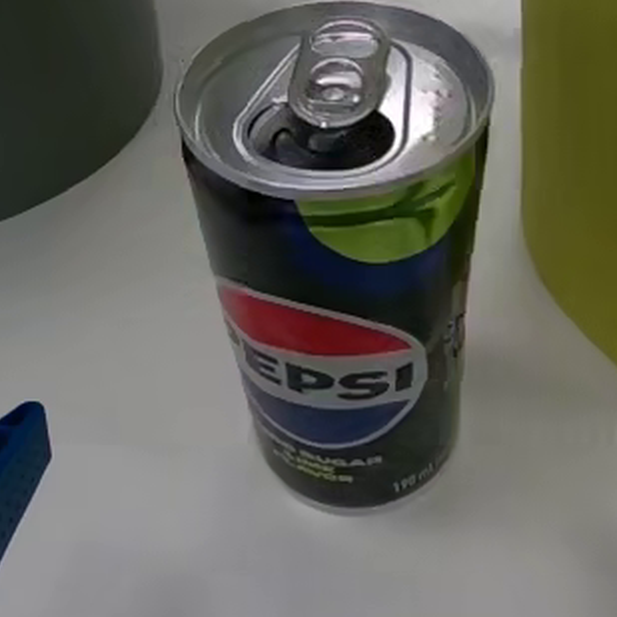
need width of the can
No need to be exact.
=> ~5 cm
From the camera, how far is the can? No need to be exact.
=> ~12 cm
